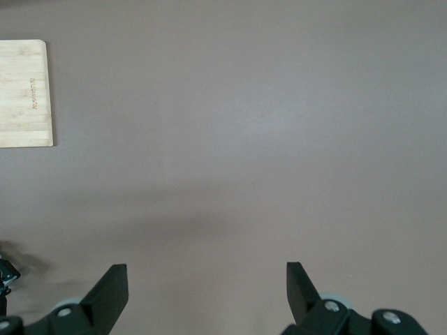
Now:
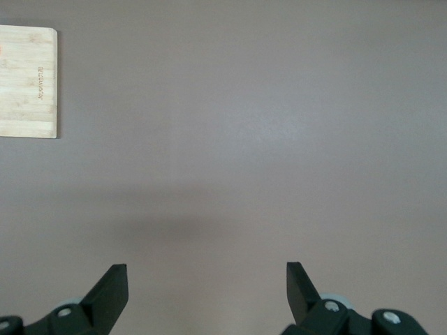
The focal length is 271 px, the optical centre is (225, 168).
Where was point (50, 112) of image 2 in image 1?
[45, 121]
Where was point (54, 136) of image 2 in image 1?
[50, 144]
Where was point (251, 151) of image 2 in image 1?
[242, 145]
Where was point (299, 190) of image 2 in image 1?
[292, 180]
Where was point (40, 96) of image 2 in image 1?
[34, 106]
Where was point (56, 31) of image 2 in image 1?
[44, 42]
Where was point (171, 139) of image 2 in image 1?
[163, 139]
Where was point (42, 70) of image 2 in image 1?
[34, 81]
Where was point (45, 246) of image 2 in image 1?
[50, 249]
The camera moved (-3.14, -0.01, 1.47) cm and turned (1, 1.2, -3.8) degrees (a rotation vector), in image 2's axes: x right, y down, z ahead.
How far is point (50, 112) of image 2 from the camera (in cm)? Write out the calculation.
In image 1: (45, 121)
Lens distortion: small
With the camera's turn undone = (45, 121) rotated by (-1, -1.2, 3.8) degrees = (41, 113)
Shift in x = 41 − 50 = -9 px, too small to triangulate
Depth ≈ 59.5 cm
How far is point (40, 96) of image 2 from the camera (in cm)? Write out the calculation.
In image 1: (34, 106)
Lens distortion: small
With the camera's turn undone = (34, 106) rotated by (-1, -1.2, 3.8) degrees = (31, 97)
Shift in x = 31 − 40 = -9 px, too small to triangulate
Depth ≈ 59.1 cm
